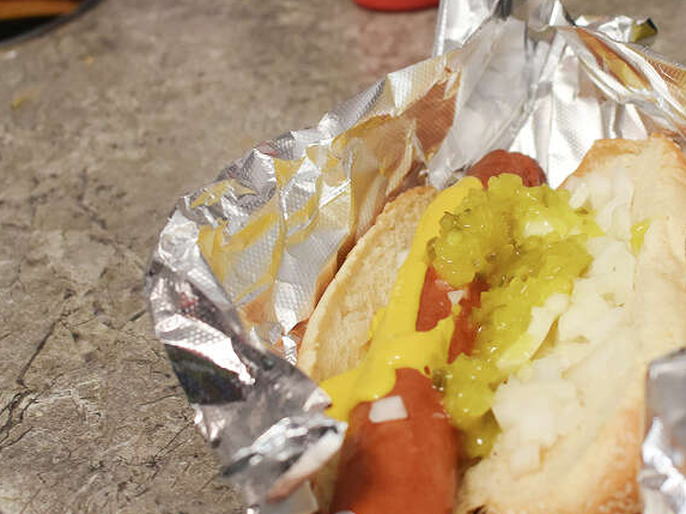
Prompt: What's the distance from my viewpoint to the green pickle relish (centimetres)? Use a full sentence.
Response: The distance from the camera to the green pickle relish is 49.0 cm.

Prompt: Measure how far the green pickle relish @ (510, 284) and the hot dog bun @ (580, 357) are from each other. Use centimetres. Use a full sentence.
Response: The distance separating the green pickle relish @ (510, 284) and the hot dog bun @ (580, 357) is roughly 3.5 cm.

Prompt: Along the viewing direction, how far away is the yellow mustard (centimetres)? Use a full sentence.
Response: Looking through the camera, the yellow mustard is about 47.9 cm away.

